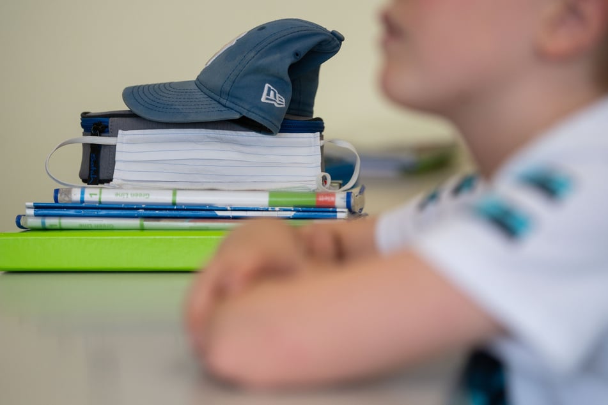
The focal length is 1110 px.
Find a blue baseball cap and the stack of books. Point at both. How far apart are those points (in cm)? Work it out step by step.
Blue baseball cap: at (247, 78), depth ≈ 94.6 cm
Stack of books: at (182, 207), depth ≈ 90.6 cm
Offset in the image plane ≈ 12.1 cm
Depth offset = 94.6 − 90.6 = 4.0 cm
Distance = √(offset in the image plane² + depth offset²) = √(12.1² + 4.0²) = 12.7 cm
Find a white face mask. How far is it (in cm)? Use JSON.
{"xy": [215, 160], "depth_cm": 96.6}
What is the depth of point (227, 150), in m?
0.97
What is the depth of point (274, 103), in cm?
94.1
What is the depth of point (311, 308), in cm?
59.7
